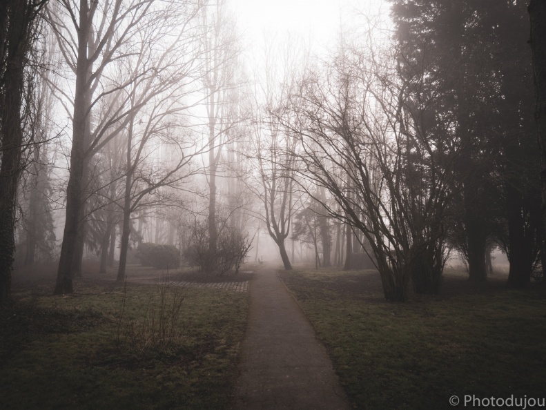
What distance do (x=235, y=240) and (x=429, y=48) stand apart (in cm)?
1015

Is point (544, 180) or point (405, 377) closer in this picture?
point (544, 180)

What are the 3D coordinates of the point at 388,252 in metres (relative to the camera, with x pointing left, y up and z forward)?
(-2.74, -1.14, 7.04)

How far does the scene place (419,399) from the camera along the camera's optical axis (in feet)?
9.03

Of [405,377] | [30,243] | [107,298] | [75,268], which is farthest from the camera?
[30,243]

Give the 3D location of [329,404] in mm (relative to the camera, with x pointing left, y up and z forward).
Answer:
(-526, -1851, 2764)

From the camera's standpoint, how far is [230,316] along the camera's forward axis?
593 centimetres

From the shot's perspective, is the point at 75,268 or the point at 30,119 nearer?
the point at 30,119

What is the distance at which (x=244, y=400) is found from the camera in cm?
283

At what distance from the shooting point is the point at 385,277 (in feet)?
24.0

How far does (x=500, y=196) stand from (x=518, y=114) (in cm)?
244

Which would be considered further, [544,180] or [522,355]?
[522,355]

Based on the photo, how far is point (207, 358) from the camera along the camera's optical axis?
377 cm

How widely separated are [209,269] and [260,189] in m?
12.7

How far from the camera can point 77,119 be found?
7.91m

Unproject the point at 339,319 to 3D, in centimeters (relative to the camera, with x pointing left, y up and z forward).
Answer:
(-124, -214, 557)

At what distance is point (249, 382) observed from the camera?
10.5ft

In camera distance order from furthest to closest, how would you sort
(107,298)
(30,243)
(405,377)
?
(30,243) > (107,298) > (405,377)

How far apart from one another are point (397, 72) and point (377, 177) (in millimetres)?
2745

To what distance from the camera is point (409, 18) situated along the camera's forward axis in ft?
36.8

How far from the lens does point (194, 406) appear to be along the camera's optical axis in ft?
8.83

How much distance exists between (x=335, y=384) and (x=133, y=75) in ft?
33.1

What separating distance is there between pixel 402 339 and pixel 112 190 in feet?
57.9
